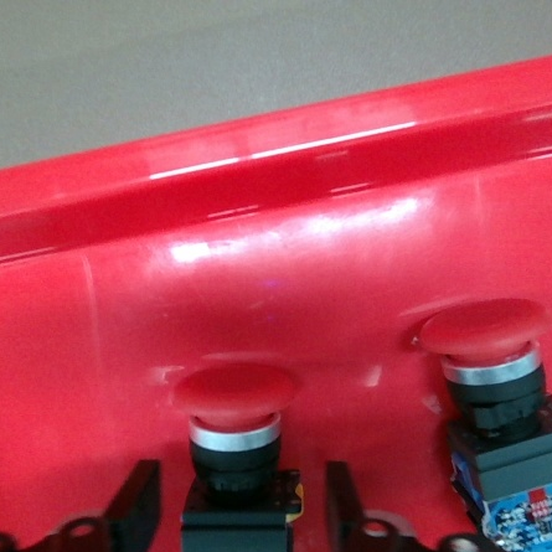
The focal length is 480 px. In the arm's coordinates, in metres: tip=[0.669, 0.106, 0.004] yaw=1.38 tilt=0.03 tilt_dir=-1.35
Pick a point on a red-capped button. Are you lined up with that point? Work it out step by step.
Red-capped button: pixel (486, 331)
Where the gripper would land: (241, 484)
Error right in the picture ≈ 0.078 m
Error up in the picture ≈ 0.053 m
Picture right, in the arm's axes = (cos(yaw), sin(yaw)) = (cos(1.38), sin(1.38)) = (0.190, 0.982)
Picture up, in the arm's axes = (-sin(yaw), cos(yaw)) = (-0.982, 0.190)
Move = error right × picture right + error up × picture up = 0.078 × (0.190, 0.982) + 0.053 × (-0.982, 0.190) = (-0.037, 0.087) m
New position = tip + move = (0.669, 0.106) + (-0.037, 0.087) = (0.632, 0.193) m
Distance to move = √((-0.037)² + 0.087²) = 0.095 m
Lined up (within 0.02 m)? 0.095 ≥ 0.02, so no
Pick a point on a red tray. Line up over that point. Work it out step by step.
Red tray: pixel (51, 292)
Where the gripper would land: (241, 484)
Error right in the picture ≈ -0.067 m
Error up in the picture ≈ 0.068 m
Picture right, in the arm's axes = (cos(yaw), sin(yaw)) = (cos(1.38), sin(1.38)) = (0.190, 0.982)
Picture up, in the arm's axes = (-sin(yaw), cos(yaw)) = (-0.982, 0.190)
Move = error right × picture right + error up × picture up = -0.067 × (0.190, 0.982) + 0.068 × (-0.982, 0.190) = (-0.080, -0.053) m
New position = tip + move = (0.669, 0.106) + (-0.080, -0.053) = (0.589, 0.053) m
Distance to move = √((-0.080)² + (-0.053)²) = 0.096 m
Already lined up (within 0.02 m)? 0.096 ≥ 0.02, so no
